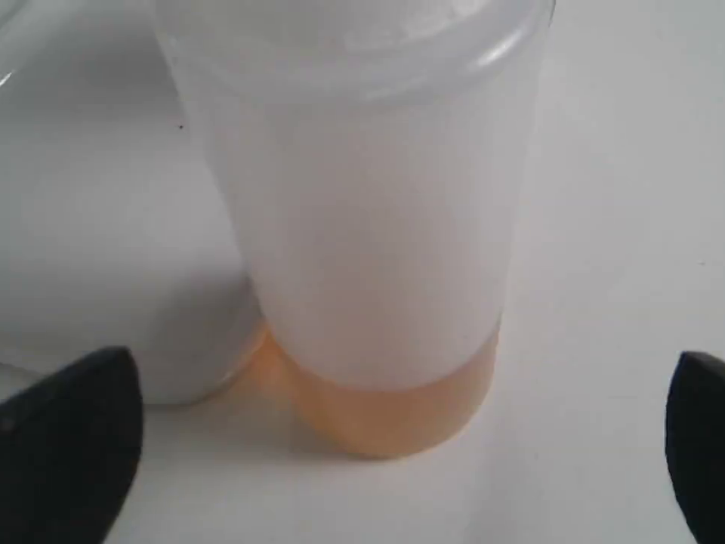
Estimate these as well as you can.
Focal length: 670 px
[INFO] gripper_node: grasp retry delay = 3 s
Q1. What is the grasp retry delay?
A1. The grasp retry delay is 3 s.

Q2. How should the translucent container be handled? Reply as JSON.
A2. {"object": "translucent container", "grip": "gently around the sides", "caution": "keep it upright and avoid squeezing"}

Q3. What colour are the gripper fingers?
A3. The gripper fingers are black.

Q4. Give me the depth of the bottle seen at x=366, y=227. Use millimetres. Number only.
A4. 121

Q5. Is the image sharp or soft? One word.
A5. Soft

